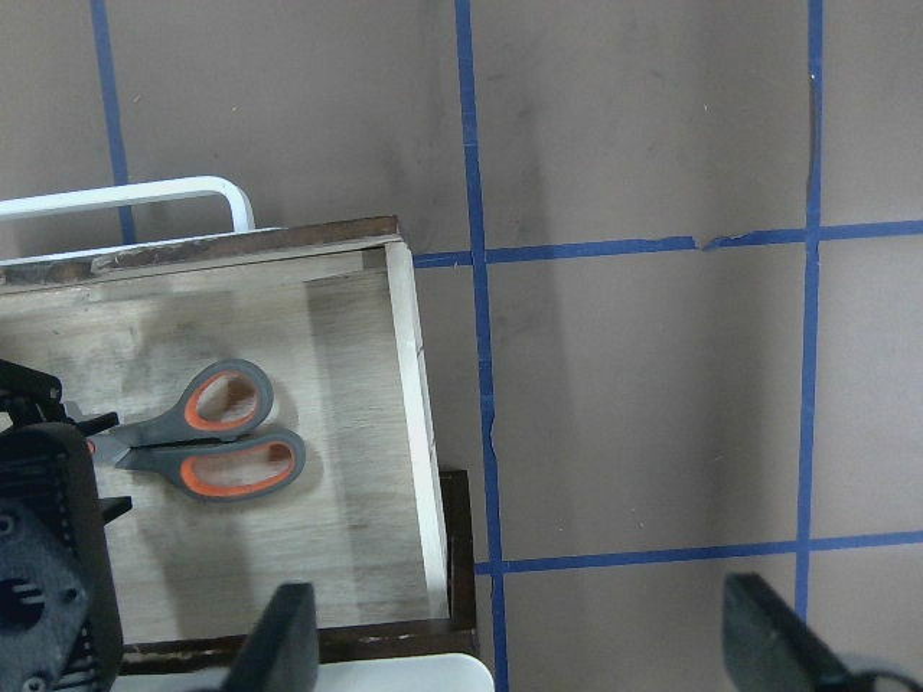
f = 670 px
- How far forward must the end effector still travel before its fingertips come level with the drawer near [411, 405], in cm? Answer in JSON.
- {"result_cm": 17.1}
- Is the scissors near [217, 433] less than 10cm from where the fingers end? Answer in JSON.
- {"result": false}
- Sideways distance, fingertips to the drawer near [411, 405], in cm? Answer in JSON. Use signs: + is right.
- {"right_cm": -3.9}
